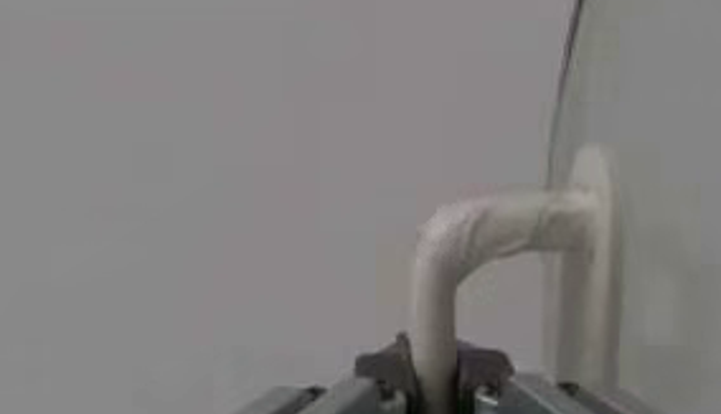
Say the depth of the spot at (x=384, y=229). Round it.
roughly 20 in
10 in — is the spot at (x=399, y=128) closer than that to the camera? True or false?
false
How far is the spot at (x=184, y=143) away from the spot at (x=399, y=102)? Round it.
roughly 5 in
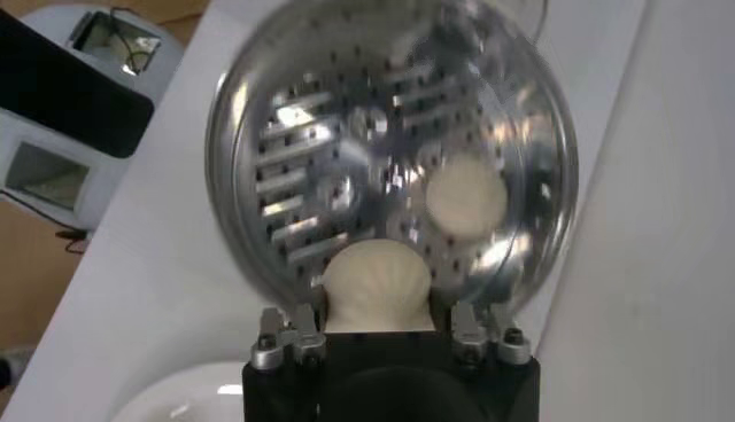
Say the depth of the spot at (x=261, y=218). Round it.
roughly 14 in
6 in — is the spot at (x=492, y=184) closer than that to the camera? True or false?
false
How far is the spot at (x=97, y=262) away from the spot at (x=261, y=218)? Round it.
roughly 10 in
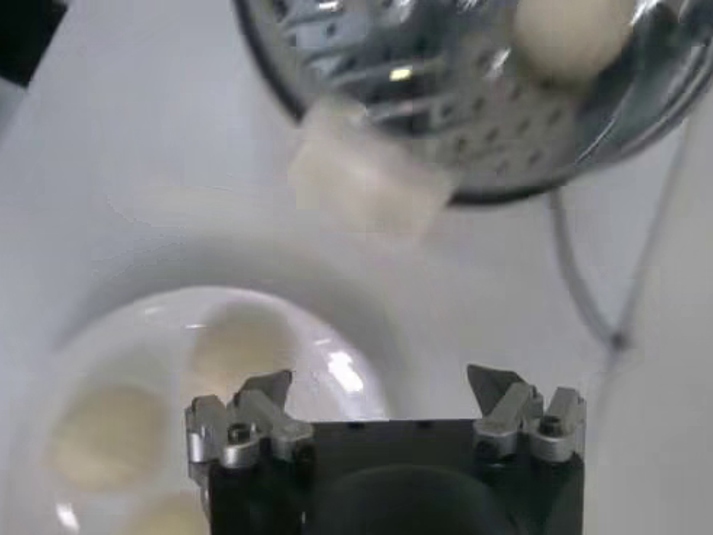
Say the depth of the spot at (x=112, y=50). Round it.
roughly 17 in
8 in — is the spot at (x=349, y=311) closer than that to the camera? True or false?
false
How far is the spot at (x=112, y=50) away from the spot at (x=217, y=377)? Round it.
roughly 12 in
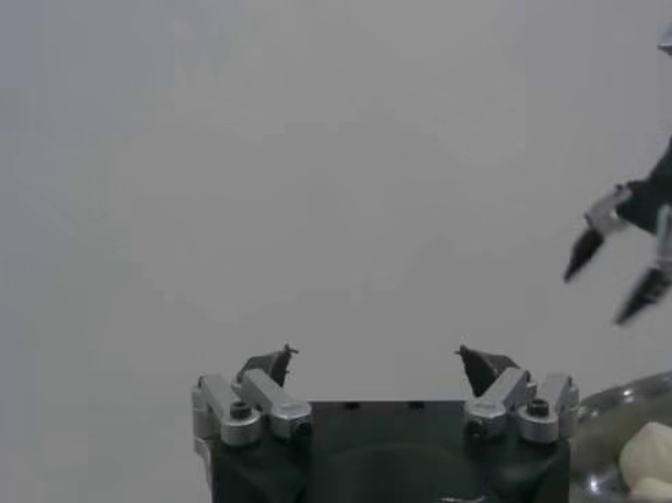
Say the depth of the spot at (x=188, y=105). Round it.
roughly 26 in
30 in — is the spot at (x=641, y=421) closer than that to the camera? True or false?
true
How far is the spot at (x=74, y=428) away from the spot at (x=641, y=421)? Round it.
roughly 28 in
